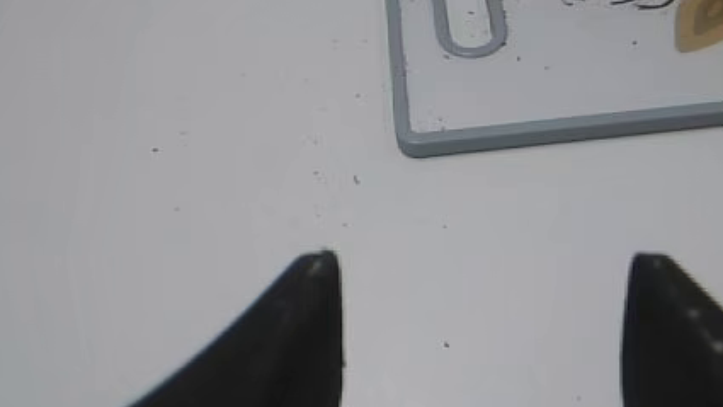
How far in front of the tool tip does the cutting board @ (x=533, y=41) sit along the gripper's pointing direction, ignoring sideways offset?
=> 349 mm.
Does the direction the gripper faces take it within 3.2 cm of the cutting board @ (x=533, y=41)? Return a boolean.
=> false
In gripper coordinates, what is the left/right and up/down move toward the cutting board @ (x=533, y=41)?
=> Right: 33 mm / down: 64 mm.
